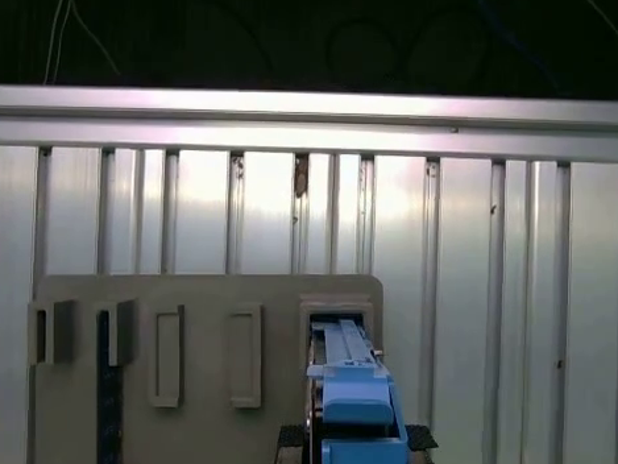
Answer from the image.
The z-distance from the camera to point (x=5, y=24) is 122 centimeters.
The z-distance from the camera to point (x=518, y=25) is 116 centimeters.
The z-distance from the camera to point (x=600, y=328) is 31 centimeters.
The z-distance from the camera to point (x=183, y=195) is 32 centimeters.
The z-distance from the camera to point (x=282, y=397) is 31 centimeters.
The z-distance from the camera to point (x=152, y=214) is 32 centimeters.
